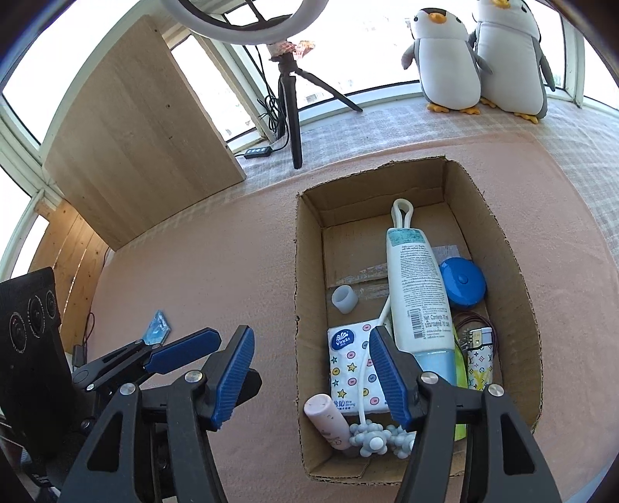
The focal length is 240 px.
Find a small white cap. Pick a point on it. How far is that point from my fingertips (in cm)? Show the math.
Where the fingertips would meet: pixel (312, 334), depth ≈ 12.9 cm
Small white cap: pixel (344, 298), depth ≈ 20.3 cm
Ahead = object depth − fingertip depth = 20.3 − 12.9 = 7.4 cm
Right of the fingertips ≈ 2.8 cm
Down from the fingertips ≈ -1.1 cm
Total distance = √(ahead² + right² + down²) = √(7.4² + 2.8² + (-1.1)²) = 8.0 cm
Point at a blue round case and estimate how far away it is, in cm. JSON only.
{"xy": [462, 283], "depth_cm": 17.6}
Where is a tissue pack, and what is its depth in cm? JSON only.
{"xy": [352, 364], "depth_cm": 16.9}
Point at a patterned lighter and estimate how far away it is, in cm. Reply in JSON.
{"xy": [480, 360], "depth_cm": 14.1}
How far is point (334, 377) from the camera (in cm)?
17.0
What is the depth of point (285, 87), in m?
0.292
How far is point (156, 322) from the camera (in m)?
0.326
